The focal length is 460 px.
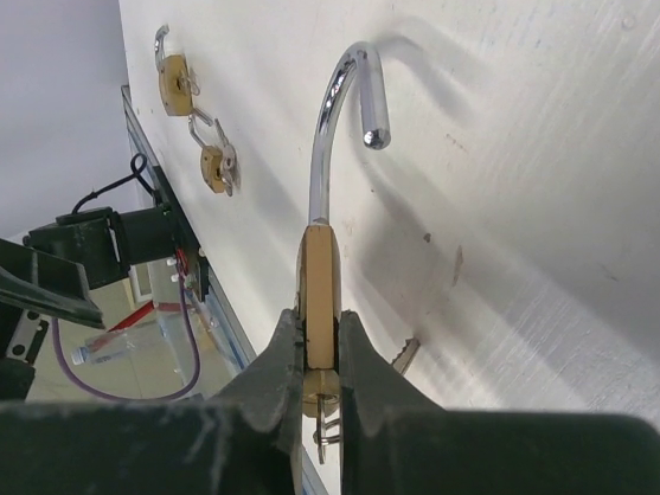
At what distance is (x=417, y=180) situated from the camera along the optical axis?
6.50 inches

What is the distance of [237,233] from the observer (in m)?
0.365

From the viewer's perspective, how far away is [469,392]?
0.165 metres

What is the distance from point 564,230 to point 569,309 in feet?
0.071

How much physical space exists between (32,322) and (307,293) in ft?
0.629

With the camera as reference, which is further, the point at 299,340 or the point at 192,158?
the point at 192,158

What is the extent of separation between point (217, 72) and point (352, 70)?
7.39 inches

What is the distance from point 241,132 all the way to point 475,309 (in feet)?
0.695

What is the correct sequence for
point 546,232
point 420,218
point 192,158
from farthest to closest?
point 192,158, point 420,218, point 546,232

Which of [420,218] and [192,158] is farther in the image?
[192,158]

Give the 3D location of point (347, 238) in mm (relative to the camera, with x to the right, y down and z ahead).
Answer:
(8, -4, 217)

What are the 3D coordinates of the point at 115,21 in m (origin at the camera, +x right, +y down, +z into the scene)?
(-0.305, -0.321, 0.662)

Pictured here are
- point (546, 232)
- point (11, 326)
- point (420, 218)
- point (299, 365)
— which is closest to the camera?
point (299, 365)

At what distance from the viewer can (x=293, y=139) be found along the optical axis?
0.243m

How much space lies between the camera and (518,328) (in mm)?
139

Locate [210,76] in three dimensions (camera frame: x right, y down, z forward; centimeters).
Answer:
(-8.7, -12.4, 33.8)

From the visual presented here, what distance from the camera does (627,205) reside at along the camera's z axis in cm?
10.4

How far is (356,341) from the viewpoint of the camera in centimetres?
11.1

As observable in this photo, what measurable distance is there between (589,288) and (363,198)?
0.335 feet

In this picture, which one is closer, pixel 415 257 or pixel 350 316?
pixel 350 316

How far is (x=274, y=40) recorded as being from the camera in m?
0.238

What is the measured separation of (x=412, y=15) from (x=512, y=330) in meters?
0.105

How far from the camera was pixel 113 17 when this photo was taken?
65.7cm
